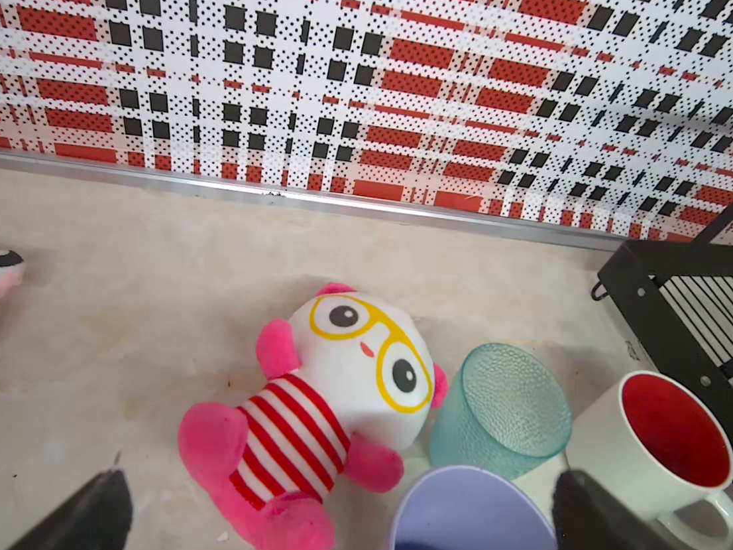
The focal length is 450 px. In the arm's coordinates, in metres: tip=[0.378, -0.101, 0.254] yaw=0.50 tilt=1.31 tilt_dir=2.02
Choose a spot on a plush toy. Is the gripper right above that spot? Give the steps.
Plush toy: at (354, 386)
Spot straight below the gripper: below the image
Offset right in the image: about 0.046 m
Offset up in the image: about 0.128 m
Image right, in the arm's axes = (cos(yaw), sin(yaw)) = (cos(0.50), sin(0.50)) = (0.878, 0.479)
Image up, in the arm's axes = (-sin(yaw), cos(yaw)) = (-0.479, 0.878)
Move = offset right * image right + offset up * image up = 0.046 * (0.878, 0.479) + 0.128 * (-0.479, 0.878) = (-0.021, 0.134) m
New position = tip + move = (0.378, -0.101) + (-0.021, 0.134) = (0.357, 0.033) m
Length of the move = sqrt((-0.021)^2 + 0.134^2) = 0.136 m
Lined up (within 0.02 m)? 0.136 >= 0.02, so no
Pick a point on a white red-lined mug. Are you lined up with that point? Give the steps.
White red-lined mug: at (668, 477)
Spot straight below the gripper: below the image
Offset right in the image: about 0.256 m
Offset up in the image: about 0.086 m
Image right, in the arm's axes = (cos(yaw), sin(yaw)) = (cos(0.50), sin(0.50)) = (0.878, 0.479)
Image up, in the arm's axes = (-sin(yaw), cos(yaw)) = (-0.479, 0.878)
Move = offset right * image right + offset up * image up = 0.256 * (0.878, 0.479) + 0.086 * (-0.479, 0.878) = (0.184, 0.198) m
New position = tip + move = (0.378, -0.101) + (0.184, 0.198) = (0.562, 0.097) m
Length of the move = sqrt(0.184^2 + 0.198^2) = 0.270 m
Lined up (within 0.02 m)? 0.270 >= 0.02, so no
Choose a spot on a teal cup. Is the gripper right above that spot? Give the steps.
Teal cup: at (504, 419)
Spot straight below the gripper: below the image
Offset right in the image: about 0.138 m
Offset up in the image: about 0.104 m
Image right, in the arm's axes = (cos(yaw), sin(yaw)) = (cos(0.50), sin(0.50)) = (0.878, 0.479)
Image up, in the arm's axes = (-sin(yaw), cos(yaw)) = (-0.479, 0.878)
Move = offset right * image right + offset up * image up = 0.138 * (0.878, 0.479) + 0.104 * (-0.479, 0.878) = (0.071, 0.157) m
New position = tip + move = (0.378, -0.101) + (0.071, 0.157) = (0.449, 0.056) m
Length of the move = sqrt(0.071^2 + 0.157^2) = 0.172 m
Lined up (within 0.02 m)? 0.172 >= 0.02, so no
